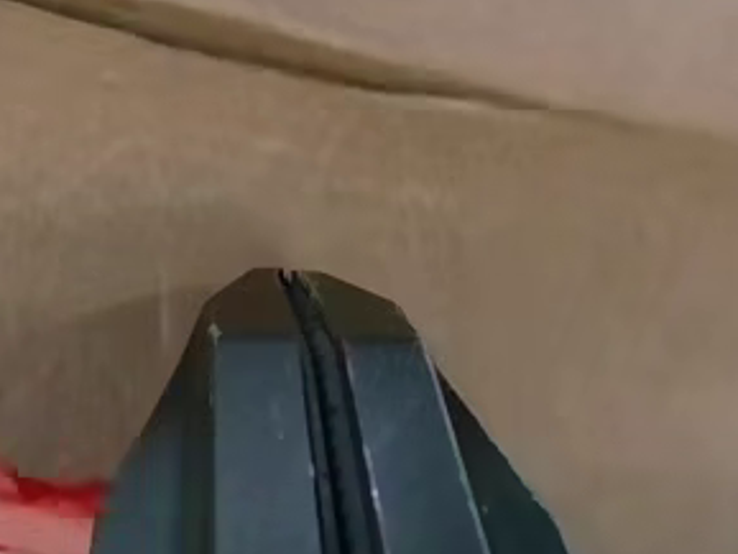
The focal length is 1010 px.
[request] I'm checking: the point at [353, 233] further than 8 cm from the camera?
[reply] Yep
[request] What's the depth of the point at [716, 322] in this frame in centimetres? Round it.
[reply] 13
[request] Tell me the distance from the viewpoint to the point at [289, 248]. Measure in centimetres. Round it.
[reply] 11
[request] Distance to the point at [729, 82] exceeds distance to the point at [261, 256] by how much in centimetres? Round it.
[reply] 4
